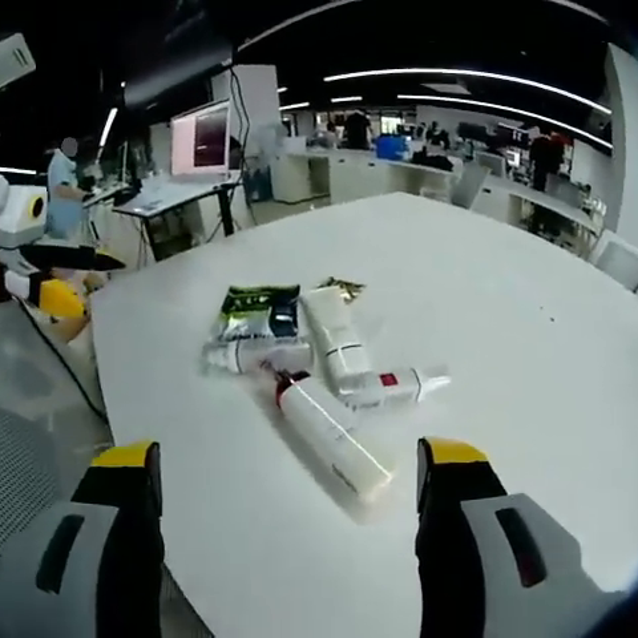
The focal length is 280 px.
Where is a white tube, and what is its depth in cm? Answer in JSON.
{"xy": [342, 351], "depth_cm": 28.9}
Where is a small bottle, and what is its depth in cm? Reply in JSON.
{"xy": [322, 419], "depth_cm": 21.7}
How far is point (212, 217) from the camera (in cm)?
206.6
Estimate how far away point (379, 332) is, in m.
0.351
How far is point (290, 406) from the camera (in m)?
0.237
